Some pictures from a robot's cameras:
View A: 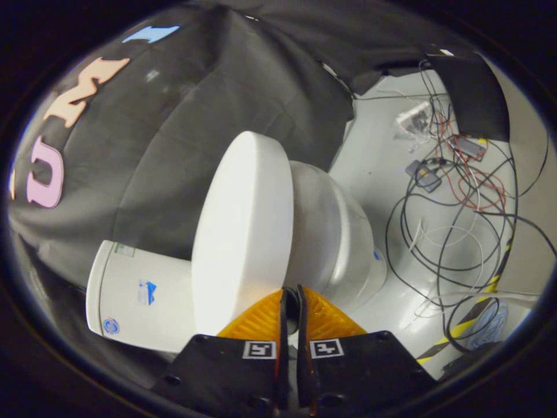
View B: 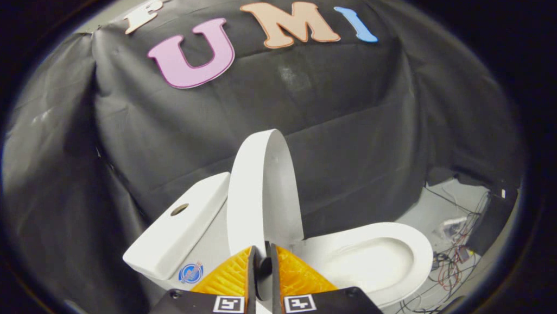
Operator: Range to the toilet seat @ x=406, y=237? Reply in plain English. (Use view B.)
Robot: 33.6 centimeters or so.
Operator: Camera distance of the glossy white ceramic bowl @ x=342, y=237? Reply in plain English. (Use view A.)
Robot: Around 17.7 centimeters.
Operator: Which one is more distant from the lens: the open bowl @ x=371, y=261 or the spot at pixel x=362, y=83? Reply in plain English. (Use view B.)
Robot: The spot at pixel x=362, y=83 sits farther back.
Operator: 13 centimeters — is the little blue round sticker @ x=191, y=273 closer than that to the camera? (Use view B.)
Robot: No
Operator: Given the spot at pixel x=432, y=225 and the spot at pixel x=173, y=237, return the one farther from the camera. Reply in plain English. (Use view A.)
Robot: The more distant is the spot at pixel x=173, y=237.
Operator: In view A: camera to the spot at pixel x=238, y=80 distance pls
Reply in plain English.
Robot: 54.1 centimeters from the camera.
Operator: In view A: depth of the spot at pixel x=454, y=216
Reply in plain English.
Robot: Around 33.2 centimeters.
